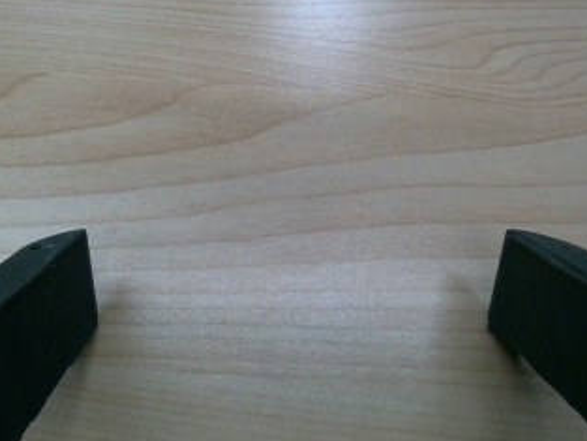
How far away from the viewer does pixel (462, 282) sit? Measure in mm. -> 104 mm
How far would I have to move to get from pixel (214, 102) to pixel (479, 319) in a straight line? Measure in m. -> 0.093 m
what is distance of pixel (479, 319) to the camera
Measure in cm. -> 10.0 cm
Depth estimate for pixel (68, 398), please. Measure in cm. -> 7.6 cm
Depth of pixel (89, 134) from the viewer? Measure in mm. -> 115 mm
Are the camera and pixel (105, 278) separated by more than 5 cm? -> yes
